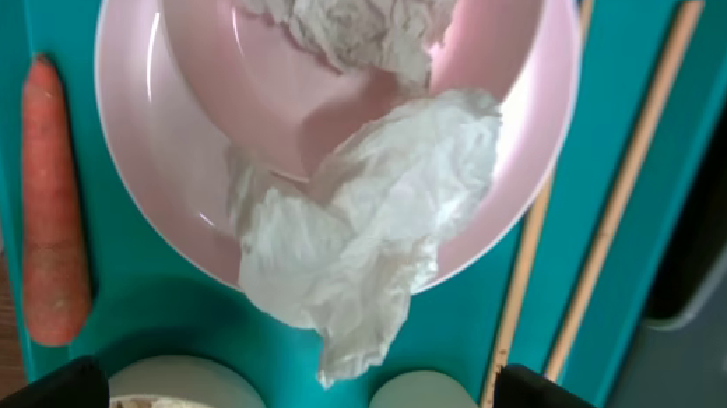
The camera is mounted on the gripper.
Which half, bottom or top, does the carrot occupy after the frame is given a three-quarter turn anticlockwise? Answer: top
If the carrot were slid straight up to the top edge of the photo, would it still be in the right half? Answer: no
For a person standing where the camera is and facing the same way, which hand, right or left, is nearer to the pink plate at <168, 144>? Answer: left
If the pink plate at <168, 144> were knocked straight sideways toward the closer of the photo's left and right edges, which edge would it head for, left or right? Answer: left
